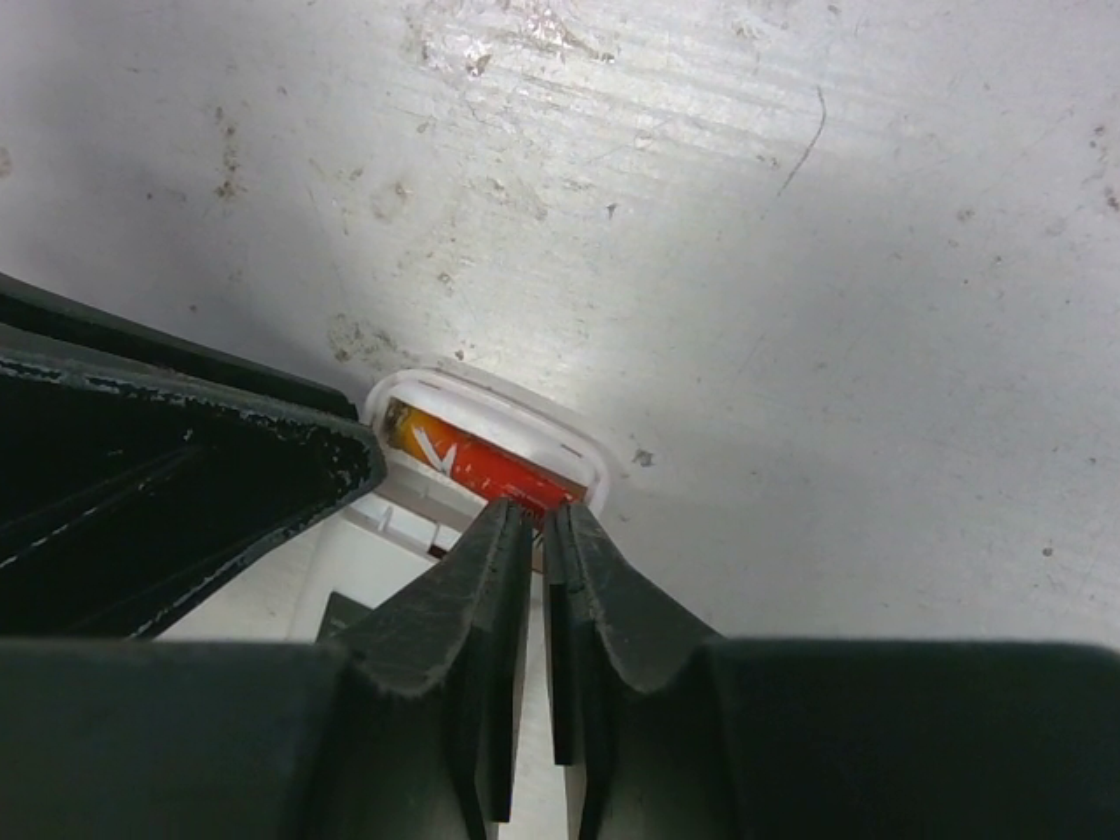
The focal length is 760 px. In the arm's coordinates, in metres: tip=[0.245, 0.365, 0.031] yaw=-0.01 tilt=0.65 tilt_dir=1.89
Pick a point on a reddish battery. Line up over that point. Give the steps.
Reddish battery: pixel (487, 464)
Going straight down, the gripper lands at: (544, 496)
Gap right in the image ≈ -0.013 m
Gap up in the image ≈ 0.006 m
Image right, in the arm's axes = (cos(yaw), sin(yaw)) = (cos(-0.01), sin(-0.01)) = (1.000, -0.010)
Image up, in the arm's axes = (-sin(yaw), cos(yaw)) = (0.010, 1.000)
Move = gap right × image right + gap up × image up = -0.013 × (1.000, -0.010) + 0.006 × (0.010, 1.000) = (-0.013, 0.006) m
Target = tip + move = (0.245, 0.365) + (-0.013, 0.006) = (0.232, 0.371) m
Length of the move = √((-0.013)² + 0.006²) = 0.014 m
Already lined up (within 0.02 m)? 0.014 < 0.02, so yes
